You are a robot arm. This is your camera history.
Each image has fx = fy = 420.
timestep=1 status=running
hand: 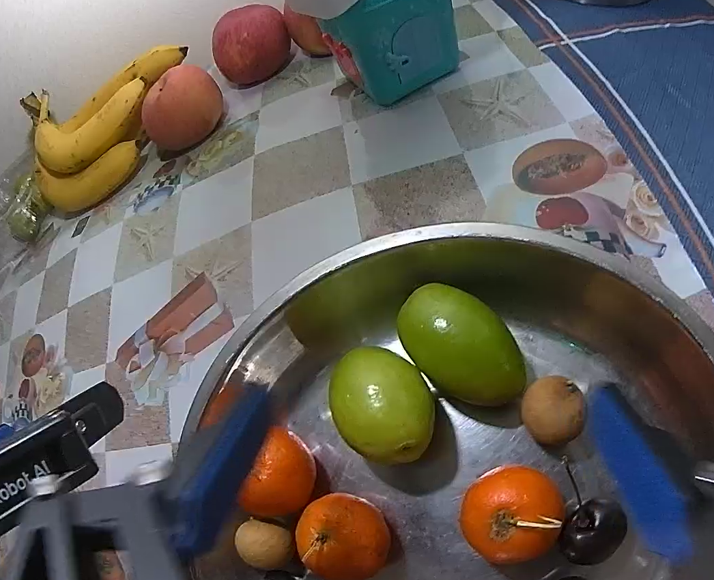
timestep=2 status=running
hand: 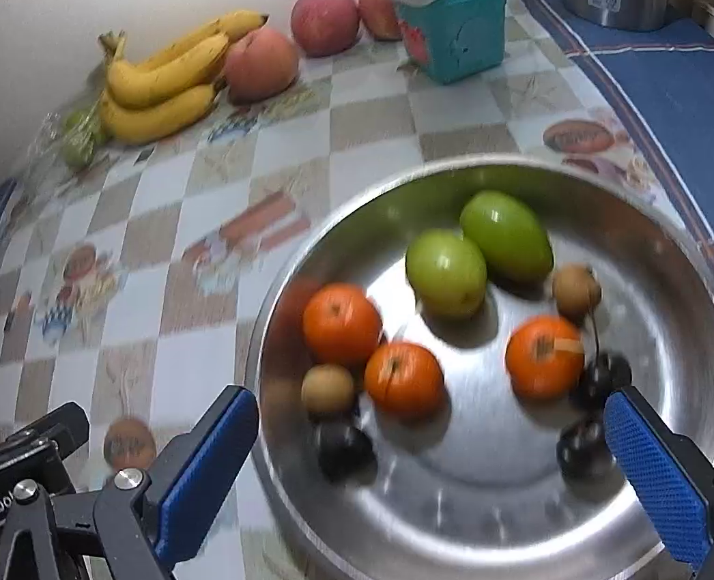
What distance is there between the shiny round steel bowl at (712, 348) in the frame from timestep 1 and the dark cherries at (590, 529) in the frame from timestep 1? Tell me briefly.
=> Approximately 77 mm.
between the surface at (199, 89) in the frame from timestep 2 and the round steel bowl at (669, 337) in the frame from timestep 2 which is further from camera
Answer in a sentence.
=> The surface at (199, 89) in the frame from timestep 2 is farther.
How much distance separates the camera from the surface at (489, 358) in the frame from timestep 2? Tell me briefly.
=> Approximately 199 mm.
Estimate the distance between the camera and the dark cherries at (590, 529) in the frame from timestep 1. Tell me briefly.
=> 108 mm or so.
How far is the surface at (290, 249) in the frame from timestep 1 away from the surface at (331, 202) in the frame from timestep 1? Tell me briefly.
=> Around 36 mm.
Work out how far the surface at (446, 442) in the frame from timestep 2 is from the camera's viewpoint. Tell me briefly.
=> Maybe 185 mm.
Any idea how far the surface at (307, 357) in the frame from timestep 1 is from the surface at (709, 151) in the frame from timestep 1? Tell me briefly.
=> Around 248 mm, point to point.
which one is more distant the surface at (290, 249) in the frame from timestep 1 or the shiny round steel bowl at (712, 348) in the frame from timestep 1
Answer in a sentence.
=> The surface at (290, 249) in the frame from timestep 1 is deeper.
